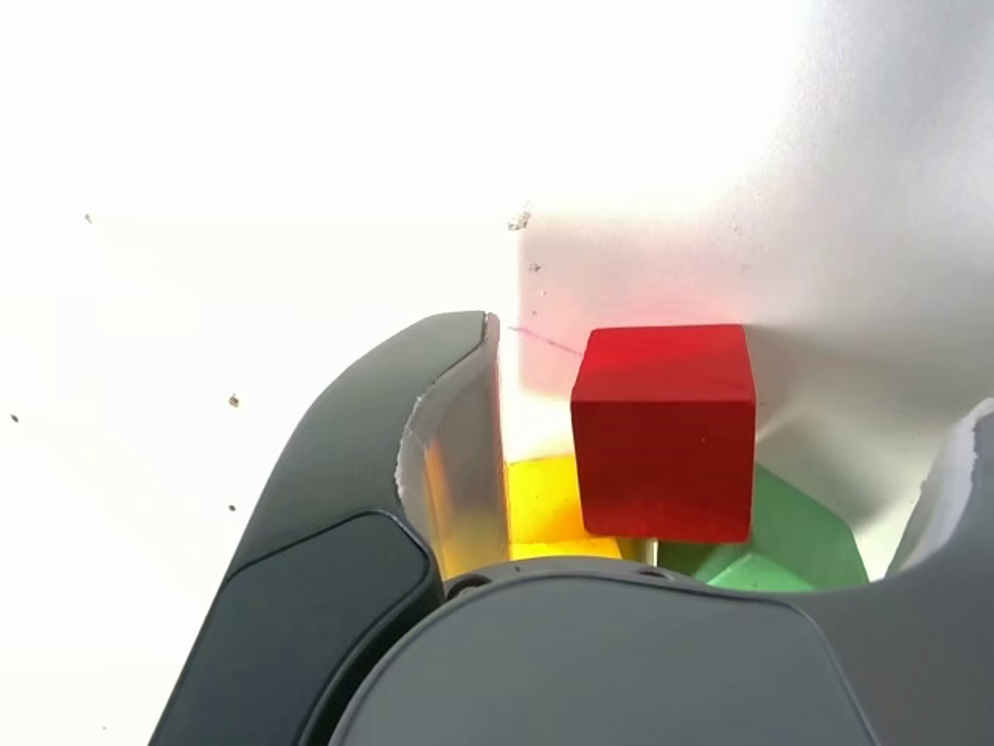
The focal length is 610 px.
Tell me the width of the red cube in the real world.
Roughly 3.9 cm.

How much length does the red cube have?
Roughly 5.5 cm.

